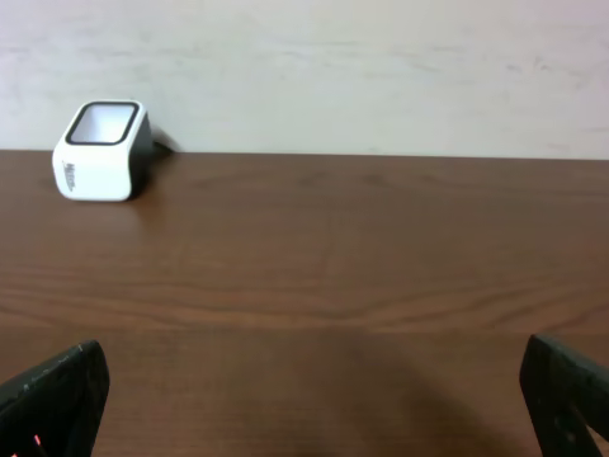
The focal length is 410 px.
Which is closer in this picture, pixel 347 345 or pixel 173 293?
pixel 347 345

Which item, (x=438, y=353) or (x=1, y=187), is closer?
(x=438, y=353)

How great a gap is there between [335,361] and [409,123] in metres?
0.391

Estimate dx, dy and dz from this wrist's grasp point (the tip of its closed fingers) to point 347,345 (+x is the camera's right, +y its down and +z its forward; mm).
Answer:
(31, 53, 212)

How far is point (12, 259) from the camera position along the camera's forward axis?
1.297ft

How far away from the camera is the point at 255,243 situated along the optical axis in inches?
16.38

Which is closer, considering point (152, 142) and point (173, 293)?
point (173, 293)

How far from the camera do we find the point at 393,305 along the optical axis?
0.342 metres

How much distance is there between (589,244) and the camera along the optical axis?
1.357ft

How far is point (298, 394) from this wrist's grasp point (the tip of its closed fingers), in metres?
0.194

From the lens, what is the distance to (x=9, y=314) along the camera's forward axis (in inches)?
13.21

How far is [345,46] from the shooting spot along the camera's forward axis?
1.725 ft

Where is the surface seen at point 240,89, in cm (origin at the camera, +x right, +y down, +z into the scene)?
(-8.7, -18.9, 55.9)

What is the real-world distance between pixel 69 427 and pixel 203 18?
0.535m

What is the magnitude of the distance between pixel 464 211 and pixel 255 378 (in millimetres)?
310

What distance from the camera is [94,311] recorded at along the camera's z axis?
1.109 feet

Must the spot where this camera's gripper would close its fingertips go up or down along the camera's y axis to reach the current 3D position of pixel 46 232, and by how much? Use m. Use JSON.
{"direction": "up", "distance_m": 0.030}

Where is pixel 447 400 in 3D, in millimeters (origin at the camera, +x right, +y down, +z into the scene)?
(94, 113, 268)

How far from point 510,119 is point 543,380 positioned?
567mm

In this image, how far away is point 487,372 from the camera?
28.6 centimetres

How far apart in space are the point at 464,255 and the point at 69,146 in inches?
17.37

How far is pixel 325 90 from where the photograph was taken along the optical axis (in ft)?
1.823

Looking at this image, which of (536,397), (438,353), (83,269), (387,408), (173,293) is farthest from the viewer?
(83,269)

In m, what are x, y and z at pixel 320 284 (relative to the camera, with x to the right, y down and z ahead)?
(0.014, 0.050, 0.364)

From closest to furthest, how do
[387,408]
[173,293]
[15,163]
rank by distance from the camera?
[387,408] < [173,293] < [15,163]

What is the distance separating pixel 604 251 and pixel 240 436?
38.5cm

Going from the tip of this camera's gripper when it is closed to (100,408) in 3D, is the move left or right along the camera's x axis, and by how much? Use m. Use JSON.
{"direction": "left", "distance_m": 0.046}
